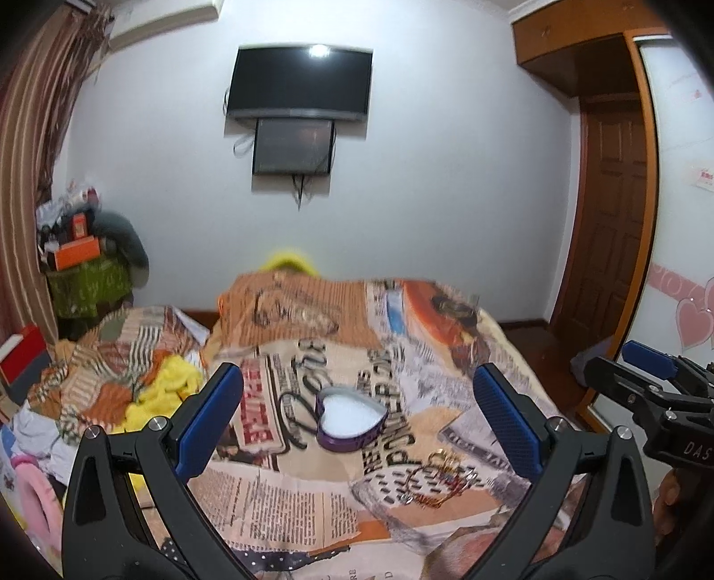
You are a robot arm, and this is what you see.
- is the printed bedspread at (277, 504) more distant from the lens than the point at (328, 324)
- No.
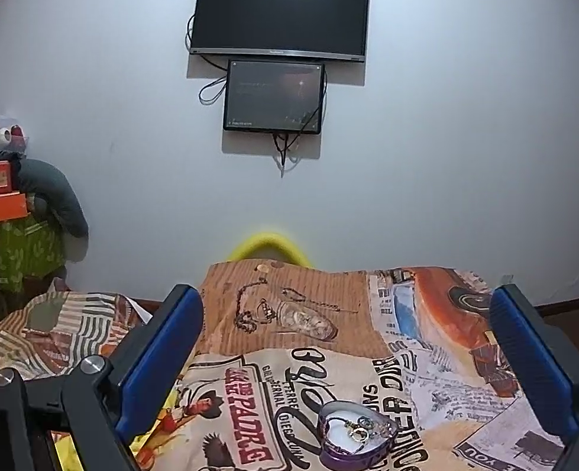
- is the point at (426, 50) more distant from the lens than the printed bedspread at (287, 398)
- Yes.
